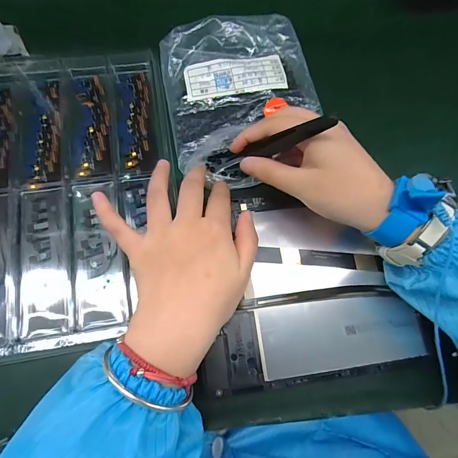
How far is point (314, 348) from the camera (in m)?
0.241
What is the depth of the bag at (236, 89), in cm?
30.6
